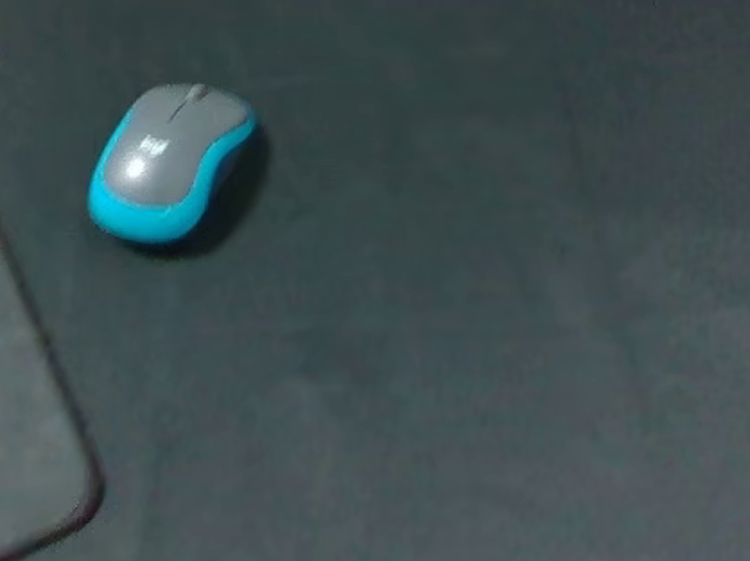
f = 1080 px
Which way, and how far, should the hand shift sideways to be centered on the mouse? [mm]
Answer: left: 70
What's the approach distance from the fingertips to the mouse? [mm]
Answer: 367
